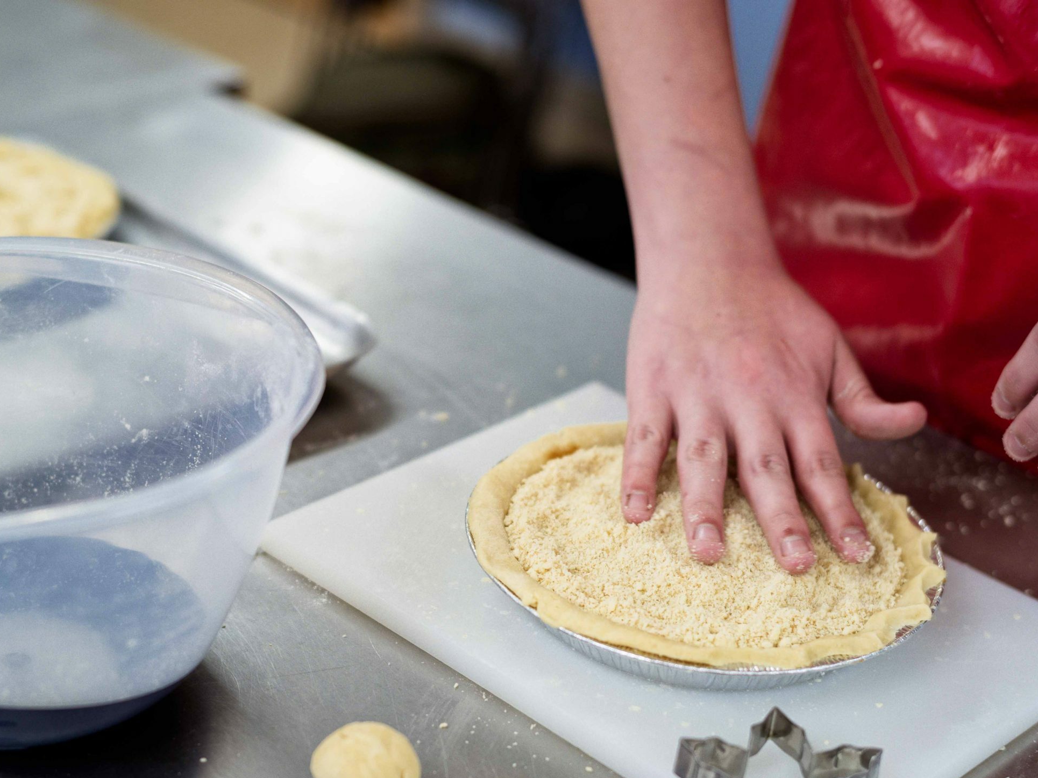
**depth from camera for the aluminum foil pie pan at (723,673)**
around 815 millimetres

**Please report the distance between the lens and the spot at pixel (155,270).**
around 860 millimetres

**What distance separates the spot at pixel (840,98) from the camera?**
around 1105 millimetres

**Which has the larger distance to the camera, the spot at pixel (922,718) or the spot at pixel (133,515)?**
the spot at pixel (922,718)

